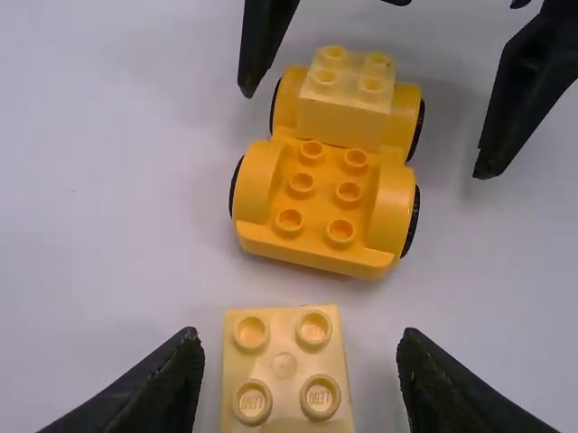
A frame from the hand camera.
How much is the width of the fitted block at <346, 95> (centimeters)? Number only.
3.2
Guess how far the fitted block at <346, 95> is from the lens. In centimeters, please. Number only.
12.4
